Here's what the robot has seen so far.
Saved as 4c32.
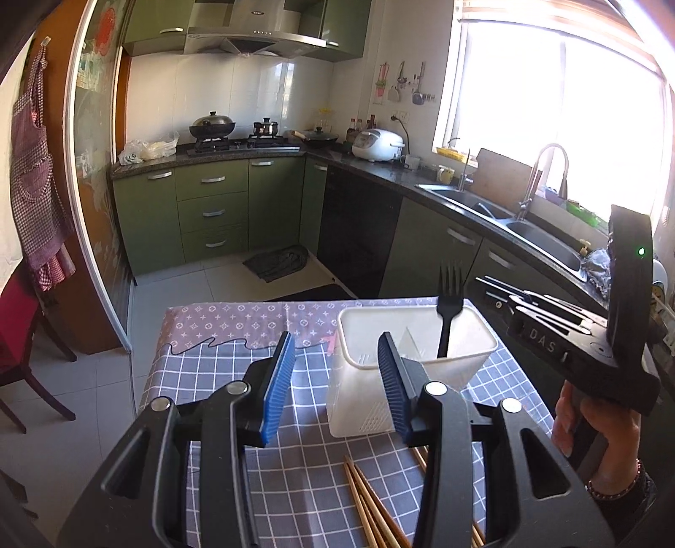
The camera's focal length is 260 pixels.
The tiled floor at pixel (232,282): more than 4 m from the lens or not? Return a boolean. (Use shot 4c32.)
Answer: False
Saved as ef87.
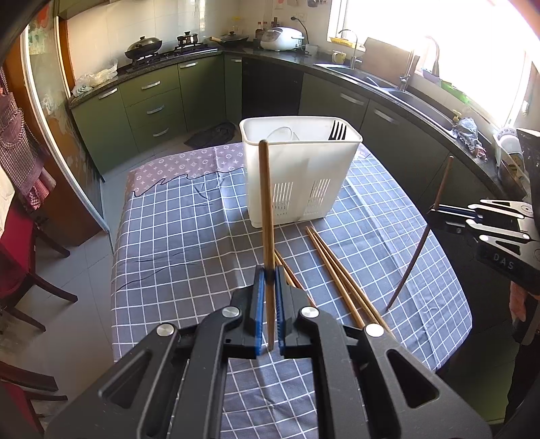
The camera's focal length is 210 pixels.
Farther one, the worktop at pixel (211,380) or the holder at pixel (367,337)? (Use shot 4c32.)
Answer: The worktop
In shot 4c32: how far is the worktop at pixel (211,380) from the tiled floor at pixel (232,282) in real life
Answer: 1.401 m
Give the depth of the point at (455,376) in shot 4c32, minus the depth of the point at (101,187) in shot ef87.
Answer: -1.088 m
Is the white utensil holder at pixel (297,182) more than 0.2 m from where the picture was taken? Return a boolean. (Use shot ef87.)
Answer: True
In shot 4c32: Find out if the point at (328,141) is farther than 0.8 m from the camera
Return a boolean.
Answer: True
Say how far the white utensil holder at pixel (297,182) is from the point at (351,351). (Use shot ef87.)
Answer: 0.217 m
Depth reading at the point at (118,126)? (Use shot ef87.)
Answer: 1.155 m
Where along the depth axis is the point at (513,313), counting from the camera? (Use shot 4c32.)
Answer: 0.124 m
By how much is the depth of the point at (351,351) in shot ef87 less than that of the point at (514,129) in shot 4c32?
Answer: 0.939 m
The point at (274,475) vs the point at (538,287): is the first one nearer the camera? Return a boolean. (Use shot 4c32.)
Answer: True
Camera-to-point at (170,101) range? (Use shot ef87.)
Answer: 1.320 m
